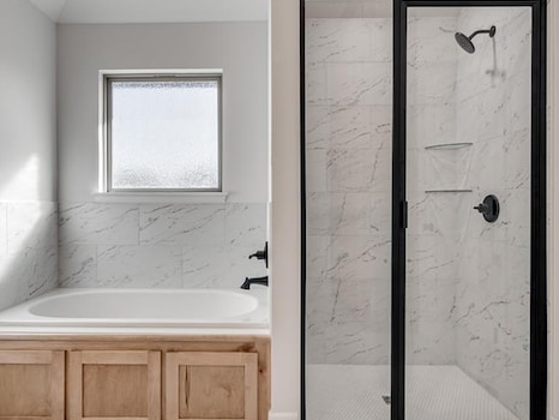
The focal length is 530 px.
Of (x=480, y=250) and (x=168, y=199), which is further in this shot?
(x=168, y=199)

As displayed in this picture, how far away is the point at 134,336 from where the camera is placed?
2.37 m

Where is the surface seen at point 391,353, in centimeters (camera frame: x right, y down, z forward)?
(50, 65, 243)

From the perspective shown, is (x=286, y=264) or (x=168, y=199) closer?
(x=286, y=264)

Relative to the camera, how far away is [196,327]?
95.5 inches

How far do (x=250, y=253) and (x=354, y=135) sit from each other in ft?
4.26

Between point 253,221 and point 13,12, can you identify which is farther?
point 253,221

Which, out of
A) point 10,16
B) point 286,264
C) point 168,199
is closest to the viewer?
point 286,264

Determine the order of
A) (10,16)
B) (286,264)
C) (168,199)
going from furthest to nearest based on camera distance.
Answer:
(168,199) → (10,16) → (286,264)

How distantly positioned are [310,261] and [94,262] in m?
1.68

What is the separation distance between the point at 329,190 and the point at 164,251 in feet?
4.68

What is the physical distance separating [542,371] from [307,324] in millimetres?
1049

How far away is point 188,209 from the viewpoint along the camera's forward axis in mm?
3403

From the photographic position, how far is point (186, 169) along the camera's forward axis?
351 cm

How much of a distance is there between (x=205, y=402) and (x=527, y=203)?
1701 millimetres

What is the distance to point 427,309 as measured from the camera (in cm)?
242

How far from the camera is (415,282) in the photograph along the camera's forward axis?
2.41 m

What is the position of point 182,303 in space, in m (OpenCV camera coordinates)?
(-0.61, 0.59, 3.32)

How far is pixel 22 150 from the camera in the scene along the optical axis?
295 centimetres

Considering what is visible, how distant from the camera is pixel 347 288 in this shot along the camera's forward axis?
2.45 meters

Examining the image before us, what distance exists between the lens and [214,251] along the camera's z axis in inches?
135

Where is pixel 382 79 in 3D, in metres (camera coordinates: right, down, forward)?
(0.46, -0.59, 2.40)

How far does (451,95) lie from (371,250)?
775mm
